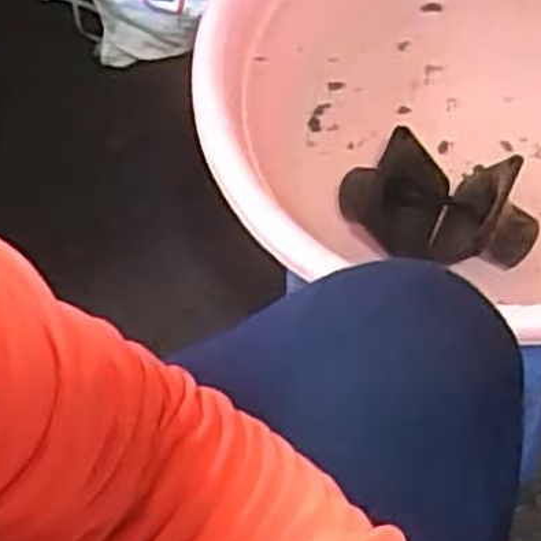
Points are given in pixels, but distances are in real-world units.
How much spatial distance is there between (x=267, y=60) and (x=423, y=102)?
5.30 inches

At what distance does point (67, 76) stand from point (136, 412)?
1267 mm

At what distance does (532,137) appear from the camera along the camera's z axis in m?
0.743

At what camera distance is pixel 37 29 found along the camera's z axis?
154.0cm

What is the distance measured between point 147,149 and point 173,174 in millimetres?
56

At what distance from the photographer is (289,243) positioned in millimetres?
611

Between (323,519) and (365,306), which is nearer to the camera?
(323,519)

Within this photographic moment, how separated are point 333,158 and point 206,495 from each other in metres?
0.454

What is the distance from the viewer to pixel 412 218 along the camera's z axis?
0.702 metres

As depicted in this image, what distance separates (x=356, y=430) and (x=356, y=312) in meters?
0.057

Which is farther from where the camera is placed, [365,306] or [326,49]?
[326,49]

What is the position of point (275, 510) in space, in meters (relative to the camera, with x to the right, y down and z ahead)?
(0.002, 0.088, 0.334)

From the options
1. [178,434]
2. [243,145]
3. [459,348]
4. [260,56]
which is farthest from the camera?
[260,56]

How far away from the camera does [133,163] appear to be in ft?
5.039

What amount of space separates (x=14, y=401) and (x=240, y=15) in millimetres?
510

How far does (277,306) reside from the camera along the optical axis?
449 millimetres

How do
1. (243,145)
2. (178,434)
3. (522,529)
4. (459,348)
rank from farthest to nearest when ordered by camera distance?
(522,529)
(243,145)
(459,348)
(178,434)

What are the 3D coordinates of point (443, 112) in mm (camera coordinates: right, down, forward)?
(142, -129, 752)

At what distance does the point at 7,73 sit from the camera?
5.263 feet

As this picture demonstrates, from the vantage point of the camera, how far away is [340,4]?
769 mm

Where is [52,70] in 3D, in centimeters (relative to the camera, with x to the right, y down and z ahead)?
(-34.6, -31.9, 153.4)

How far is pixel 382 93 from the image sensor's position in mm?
764
